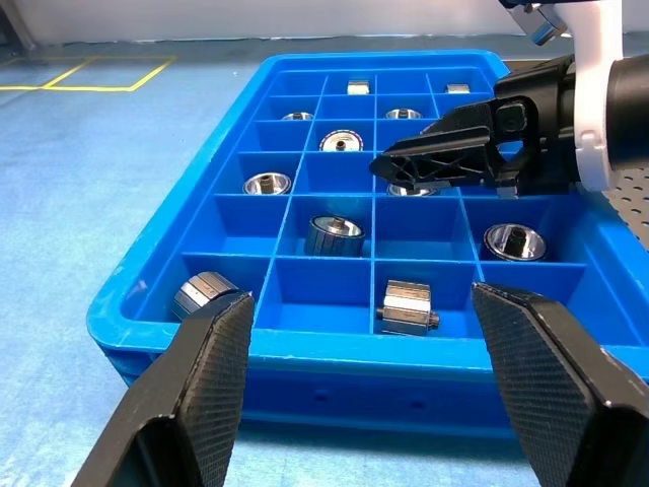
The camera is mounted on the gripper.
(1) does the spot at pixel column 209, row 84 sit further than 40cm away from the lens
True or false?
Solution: True
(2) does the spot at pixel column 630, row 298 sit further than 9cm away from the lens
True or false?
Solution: True
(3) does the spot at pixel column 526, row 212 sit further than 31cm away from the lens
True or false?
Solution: False
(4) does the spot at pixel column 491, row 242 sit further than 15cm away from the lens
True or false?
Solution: True
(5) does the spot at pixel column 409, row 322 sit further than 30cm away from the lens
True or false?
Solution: False
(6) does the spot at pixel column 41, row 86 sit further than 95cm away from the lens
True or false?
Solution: False
